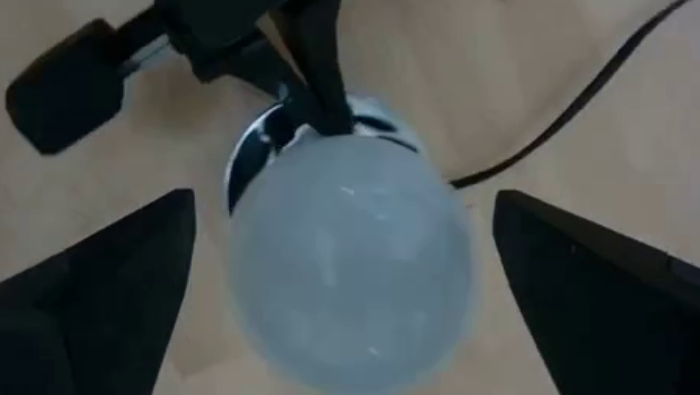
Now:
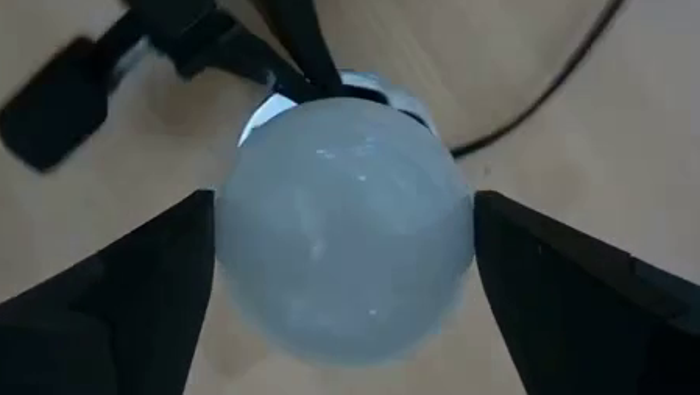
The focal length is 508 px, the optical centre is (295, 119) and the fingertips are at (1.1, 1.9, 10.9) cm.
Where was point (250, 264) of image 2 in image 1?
[254, 285]
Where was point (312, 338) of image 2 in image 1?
[313, 356]
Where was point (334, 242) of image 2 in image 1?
[347, 271]
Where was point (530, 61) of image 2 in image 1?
[523, 108]
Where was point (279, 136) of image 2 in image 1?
[301, 170]
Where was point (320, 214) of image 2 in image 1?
[336, 242]
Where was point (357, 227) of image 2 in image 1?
[370, 259]
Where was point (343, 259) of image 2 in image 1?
[353, 288]
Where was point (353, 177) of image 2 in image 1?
[371, 215]
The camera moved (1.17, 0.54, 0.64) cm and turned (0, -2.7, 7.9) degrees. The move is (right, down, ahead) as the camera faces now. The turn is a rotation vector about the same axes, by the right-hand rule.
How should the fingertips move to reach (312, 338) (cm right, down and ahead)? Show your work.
Match in image 1: (313, 356)
Lens distortion: small
Without the rotation = (313, 356) rotated by (0, 2.7, -7.9) degrees = (370, 351)
Shift in x = 370 - 312 = 58 px
Pixels from centre = 370 - 295 = 75 px
Depth = (focal length * move right - pixels from centre * move ahead) / shift = (508 * 1.17 - 75 * 0.64) / 58 = (594.36 - 48) / 58 = 546.36 / 58 = 9.4 cm
Right of the camera = (x - centre x) * depth / focal length = (312 - 295) * 9.4 / 508 = 0.3 cm
Down from the camera = (y - centre y) * depth / focal length = (338 - 119) * 9.4 / 508 = 4.1 cm
From the fingertips = (right, down, depth) - fingertips = (0.3, 4.1, 9.4) - (1.1, 1.9, 10.9) = (-0.8, 2.2, -1.5) cm
Between the fingers? maybe
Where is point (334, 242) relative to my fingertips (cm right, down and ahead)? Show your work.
Match in image 1: (347, 271)
Lens distortion: small
Without the rotation = (347, 271) rotated by (0, 2.7, -7.9) degrees = (392, 262)
Shift in x = 392 - 334 = 58 px
Pixels from centre = 392 - 295 = 97 px
Depth = (focal length * move right - pixels from centre * move ahead) / shift = (508 * 1.17 - 97 * 0.64) / 58 = (594.36 - 62.08) / 58 = 532.28 / 58 = 9.2 cm
Right of the camera = (x - centre x) * depth / focal length = (334 - 295) * 9.2 / 508 = 0.7 cm
Down from the camera = (y - centre y) * depth / focal length = (242 - 119) * 9.2 / 508 = 2.2 cm
From the fingertips = (right, down, depth) - fingertips = (0.7, 2.2, 9.2) - (1.1, 1.9, 10.9) = (-0.4, 0.3, -1.7) cm
Between the fingers? yes
